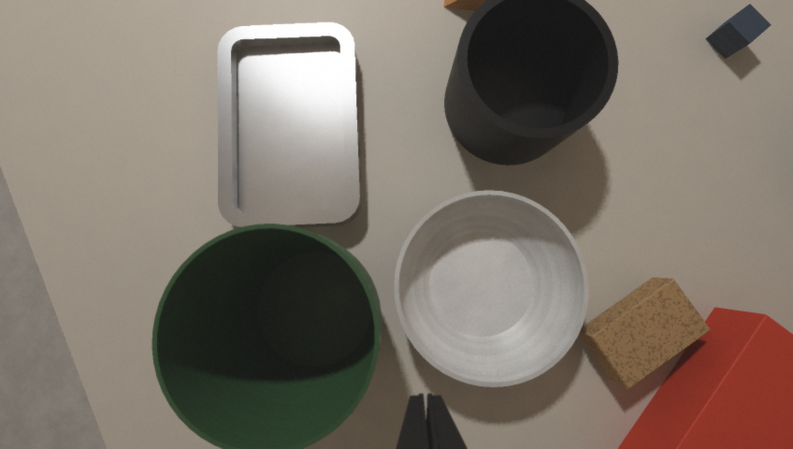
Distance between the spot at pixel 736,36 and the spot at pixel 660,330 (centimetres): 18.2
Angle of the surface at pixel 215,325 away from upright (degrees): 3
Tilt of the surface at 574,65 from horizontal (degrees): 90
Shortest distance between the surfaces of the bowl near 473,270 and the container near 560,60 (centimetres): 2.3
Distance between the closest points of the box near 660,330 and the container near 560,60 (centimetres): 9.7
